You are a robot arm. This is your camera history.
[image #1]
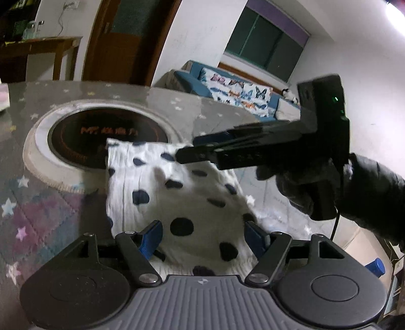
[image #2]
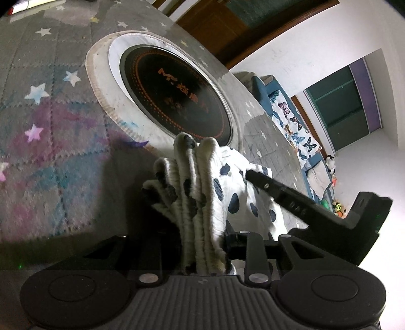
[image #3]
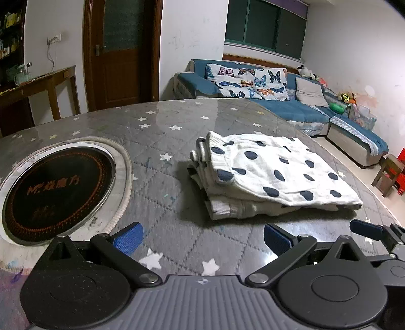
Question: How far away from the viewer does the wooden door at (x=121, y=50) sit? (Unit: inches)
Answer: Around 67.7 inches

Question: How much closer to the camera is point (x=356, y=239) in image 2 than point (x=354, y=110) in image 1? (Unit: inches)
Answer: 83.3 inches

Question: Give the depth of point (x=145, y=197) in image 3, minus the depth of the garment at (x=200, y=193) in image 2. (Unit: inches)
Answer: 4.8 inches

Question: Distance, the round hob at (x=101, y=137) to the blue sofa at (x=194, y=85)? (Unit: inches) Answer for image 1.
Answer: Around 56.8 inches

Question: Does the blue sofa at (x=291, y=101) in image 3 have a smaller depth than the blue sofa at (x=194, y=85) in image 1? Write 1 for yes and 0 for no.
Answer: 0

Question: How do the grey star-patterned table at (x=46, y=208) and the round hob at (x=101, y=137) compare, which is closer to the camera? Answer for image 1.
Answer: The grey star-patterned table

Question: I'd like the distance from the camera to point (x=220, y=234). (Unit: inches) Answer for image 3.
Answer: Around 8.1 inches

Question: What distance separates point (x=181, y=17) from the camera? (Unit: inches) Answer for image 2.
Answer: Around 60.8 inches

